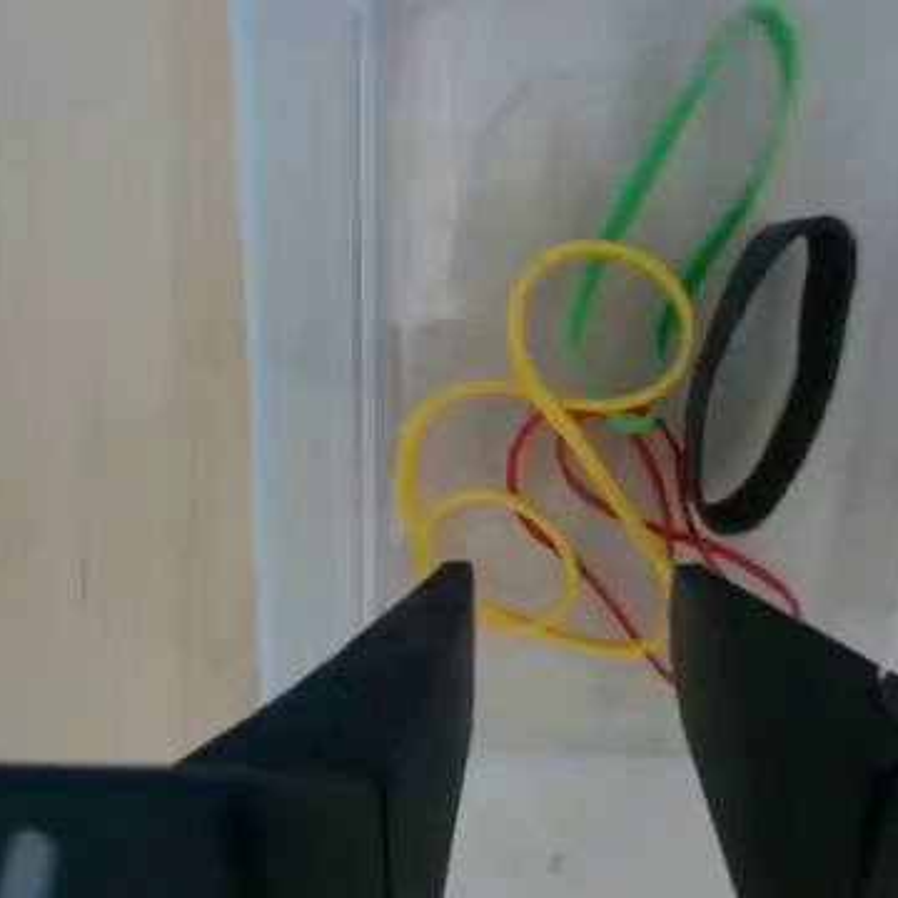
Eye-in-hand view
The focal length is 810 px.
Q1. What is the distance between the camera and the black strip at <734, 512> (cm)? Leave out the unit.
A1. 15

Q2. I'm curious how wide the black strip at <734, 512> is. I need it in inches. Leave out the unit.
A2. 1

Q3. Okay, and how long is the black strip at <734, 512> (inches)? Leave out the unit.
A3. 2

